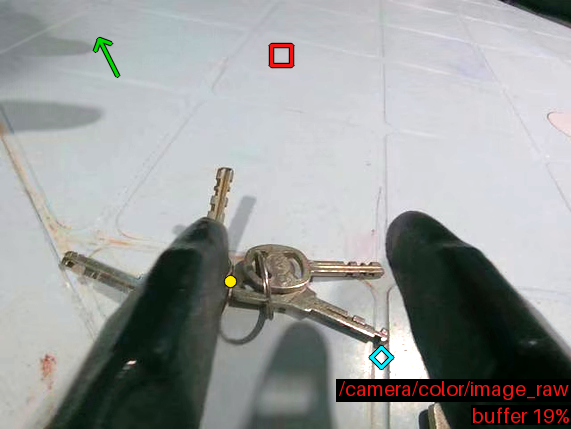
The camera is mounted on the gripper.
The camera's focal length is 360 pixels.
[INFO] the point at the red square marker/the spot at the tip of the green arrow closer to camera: spot at the tip of the green arrow
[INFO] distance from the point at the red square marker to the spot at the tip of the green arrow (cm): 11.5
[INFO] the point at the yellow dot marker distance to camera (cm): 11.5
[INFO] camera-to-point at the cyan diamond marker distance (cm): 11.5
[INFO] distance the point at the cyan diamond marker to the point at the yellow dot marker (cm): 5.4
